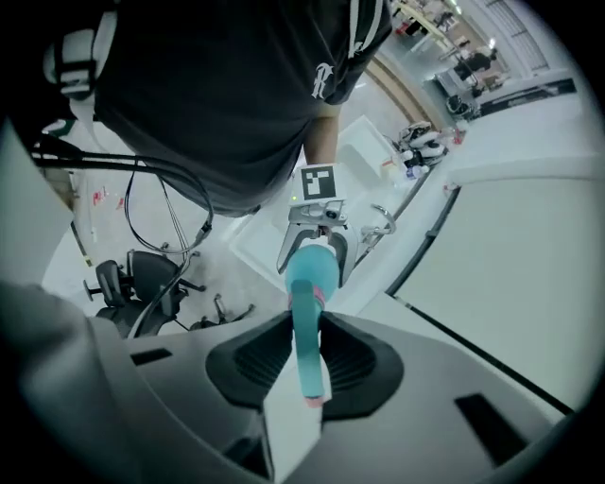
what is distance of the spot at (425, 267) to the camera From the viewpoint of this photo, the spot at (425, 267) is 42.7 inches away.
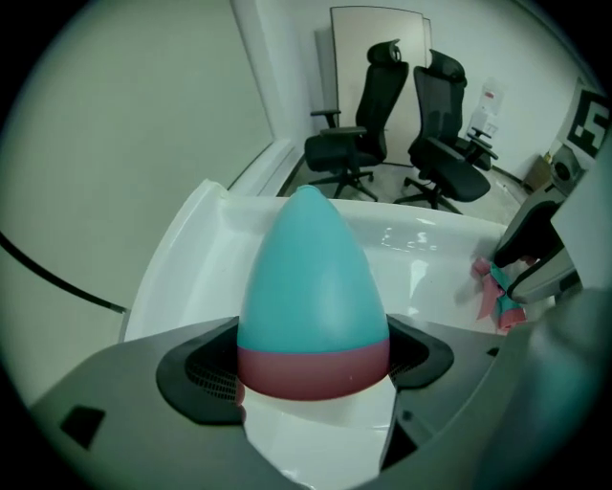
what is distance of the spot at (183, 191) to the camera From the viewpoint of this photo, the spot at (183, 191) is 26.1 inches away.
